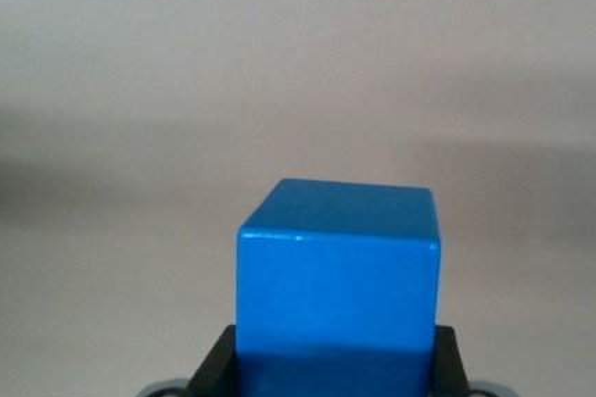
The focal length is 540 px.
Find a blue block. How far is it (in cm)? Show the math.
Position in the image: (338, 258)
Opposite edges: (238, 291), (436, 305)
Apparent size = √((436 - 238)² + (305 - 291)²) = 198 px
Real size ≈ 5.0 cm
Depth = focal length × real size / apparent size = 540 × 5.0 / 198 = 13.6 cm
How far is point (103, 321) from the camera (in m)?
0.45
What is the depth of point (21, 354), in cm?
46.2
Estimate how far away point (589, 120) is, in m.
0.38
